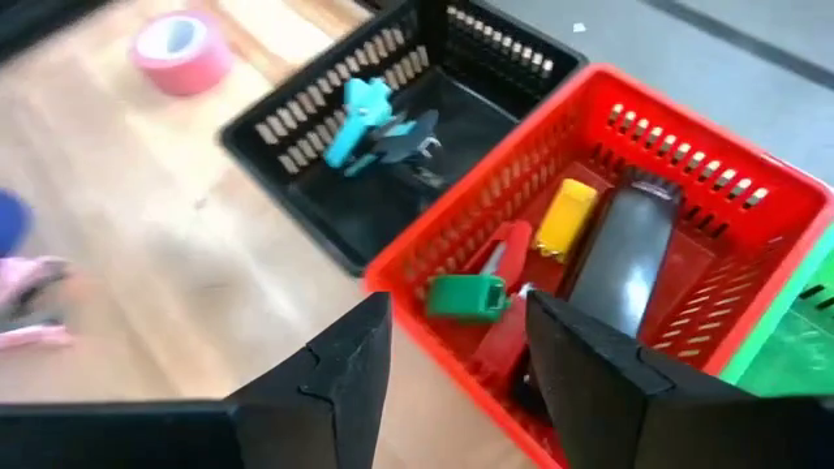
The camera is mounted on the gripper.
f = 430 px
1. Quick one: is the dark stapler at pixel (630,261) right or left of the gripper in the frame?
right
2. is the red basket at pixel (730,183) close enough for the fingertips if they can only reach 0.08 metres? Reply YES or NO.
NO
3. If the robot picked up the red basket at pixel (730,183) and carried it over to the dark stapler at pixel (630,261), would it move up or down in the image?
down
